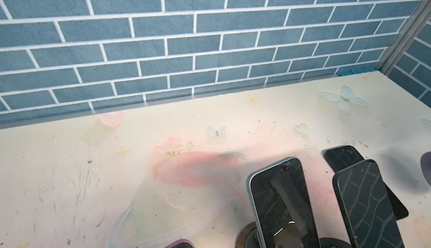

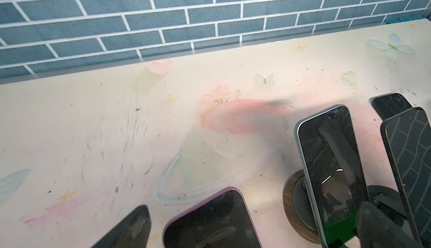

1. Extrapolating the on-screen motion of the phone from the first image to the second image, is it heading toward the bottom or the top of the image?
the top
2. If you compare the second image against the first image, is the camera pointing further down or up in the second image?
down
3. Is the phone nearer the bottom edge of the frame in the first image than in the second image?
yes
